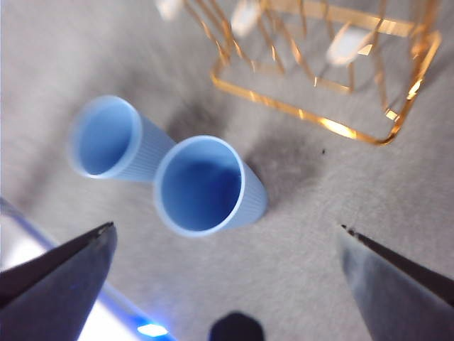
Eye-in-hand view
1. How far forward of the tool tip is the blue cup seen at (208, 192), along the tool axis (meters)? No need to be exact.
About 0.20 meters
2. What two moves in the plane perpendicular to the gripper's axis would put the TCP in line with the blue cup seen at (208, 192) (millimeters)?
25 millimeters left, 75 millimeters down
